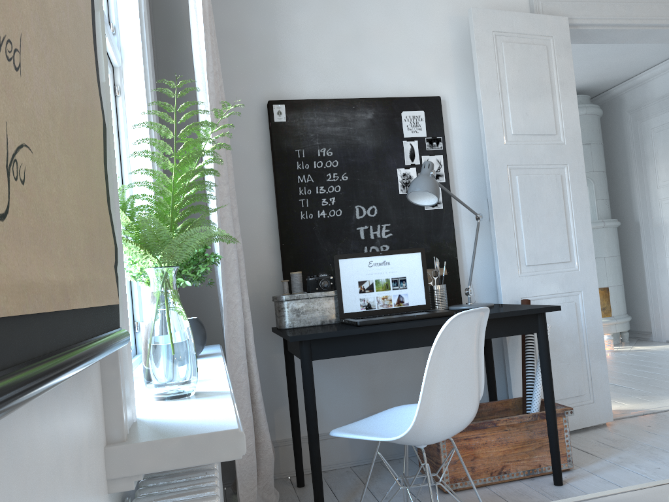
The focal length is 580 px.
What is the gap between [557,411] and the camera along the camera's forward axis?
259 centimetres

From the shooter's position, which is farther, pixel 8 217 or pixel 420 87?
pixel 420 87

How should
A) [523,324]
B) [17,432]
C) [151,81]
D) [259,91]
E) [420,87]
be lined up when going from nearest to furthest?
1. [17,432]
2. [151,81]
3. [523,324]
4. [259,91]
5. [420,87]

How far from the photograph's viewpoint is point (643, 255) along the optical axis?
6243 millimetres

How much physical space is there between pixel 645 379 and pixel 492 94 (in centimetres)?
264

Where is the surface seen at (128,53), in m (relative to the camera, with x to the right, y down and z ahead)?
(-0.72, -0.73, 2.02)

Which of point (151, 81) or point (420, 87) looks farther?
point (420, 87)

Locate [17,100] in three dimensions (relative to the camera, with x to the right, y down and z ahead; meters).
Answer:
(-0.23, -0.12, 0.42)

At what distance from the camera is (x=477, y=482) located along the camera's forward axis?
2.51 meters

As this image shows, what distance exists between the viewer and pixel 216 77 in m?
2.18

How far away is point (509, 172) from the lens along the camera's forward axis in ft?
10.3

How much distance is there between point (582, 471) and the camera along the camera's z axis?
8.51 ft

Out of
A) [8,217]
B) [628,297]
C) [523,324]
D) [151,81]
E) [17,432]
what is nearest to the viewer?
[8,217]

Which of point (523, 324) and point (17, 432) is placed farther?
point (523, 324)

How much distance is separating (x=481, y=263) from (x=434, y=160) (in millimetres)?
628

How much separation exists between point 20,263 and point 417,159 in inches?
113

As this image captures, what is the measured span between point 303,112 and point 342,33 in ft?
1.70

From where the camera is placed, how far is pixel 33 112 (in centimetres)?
45

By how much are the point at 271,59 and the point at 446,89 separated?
0.98 metres

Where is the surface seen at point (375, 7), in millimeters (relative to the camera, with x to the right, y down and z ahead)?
(228, -1395, 3182)

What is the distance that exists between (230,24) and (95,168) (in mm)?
2588

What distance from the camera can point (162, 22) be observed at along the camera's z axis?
293 cm

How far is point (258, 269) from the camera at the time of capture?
117 inches
